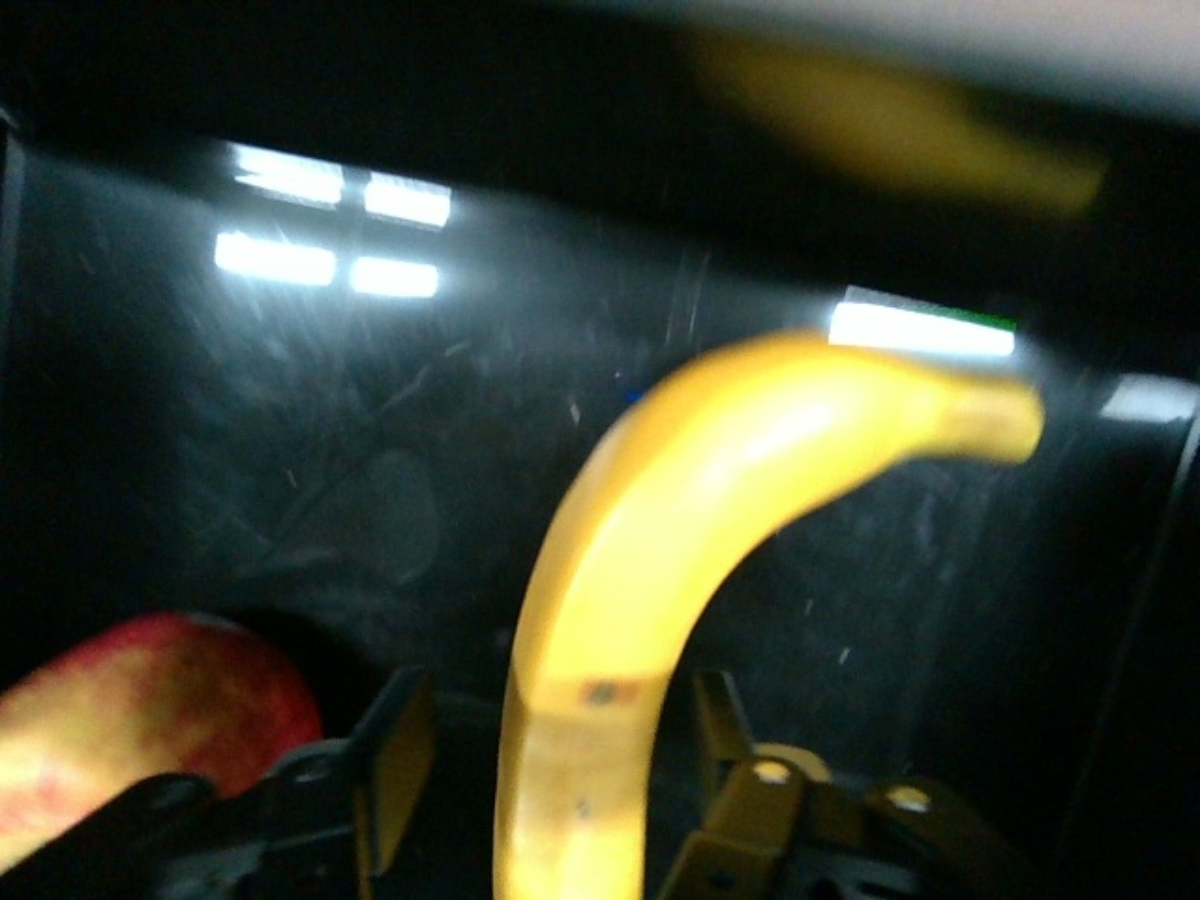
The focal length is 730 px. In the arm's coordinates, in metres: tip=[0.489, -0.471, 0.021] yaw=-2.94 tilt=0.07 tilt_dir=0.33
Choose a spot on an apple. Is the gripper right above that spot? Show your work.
Apple: pixel (173, 692)
Spot straight below the gripper: (560, 732)
Offset right in the picture ~ -0.077 m
Offset up in the picture ~ 0.016 m
Picture right, in the arm's axes = (cos(yaw), sin(yaw)) = (cos(-2.94), sin(-2.94)) = (-0.980, -0.200)
Picture up, in the arm's axes = (-sin(yaw), cos(yaw)) = (0.200, -0.980)
Move = offset right * picture right + offset up * picture up = -0.077 * (-0.980, -0.200) + 0.016 * (0.200, -0.980) = (0.079, 0.000) m
Goal = tip + move = (0.489, -0.471) + (0.079, 0.000) = (0.568, -0.471) m
Distance to move = sqrt(0.079**2 + 0.000**2) = 0.079 m
Lined up (within 0.02 m)? 0.079 >= 0.02, so no
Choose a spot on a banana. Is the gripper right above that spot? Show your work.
Banana: pixel (777, 422)
Spot straight below the gripper: (560, 732)
Offset right in the picture ~ 0.046 m
Offset up in the picture ~ 0.069 m
Picture right, in the arm's axes = (cos(yaw), sin(yaw)) = (cos(-2.94), sin(-2.94)) = (-0.980, -0.200)
Picture up, in the arm's axes = (-sin(yaw), cos(yaw)) = (0.200, -0.980)
Move = offset right * picture right + offset up * picture up = 0.046 * (-0.980, -0.200) + 0.069 * (0.200, -0.980) = (-0.031, -0.077) m
Goal = tip + move = (0.489, -0.471) + (-0.031, -0.077) = (0.458, -0.548) m
Distance to move = sqrt((-0.031)**2 + (-0.077)**2) = 0.083 m
Lined up (within 0.02 m)? 0.083 >= 0.02, so no
